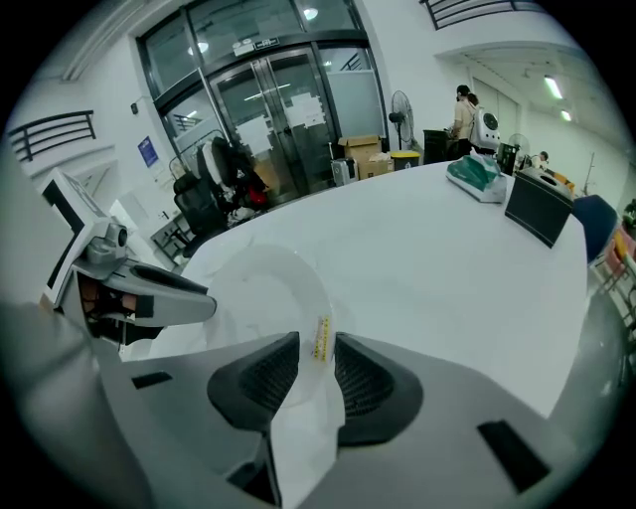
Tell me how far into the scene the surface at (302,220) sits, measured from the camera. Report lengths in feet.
1.1 ft.
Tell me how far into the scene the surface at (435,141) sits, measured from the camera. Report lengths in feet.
5.2 ft.
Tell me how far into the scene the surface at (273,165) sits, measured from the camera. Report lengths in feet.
7.1 ft.
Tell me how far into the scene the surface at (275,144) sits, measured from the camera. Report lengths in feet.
6.4 ft.
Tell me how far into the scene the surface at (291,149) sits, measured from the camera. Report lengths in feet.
6.8 ft.
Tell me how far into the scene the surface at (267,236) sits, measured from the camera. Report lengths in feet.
1.1 ft.
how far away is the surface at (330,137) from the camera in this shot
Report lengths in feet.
6.7 ft.
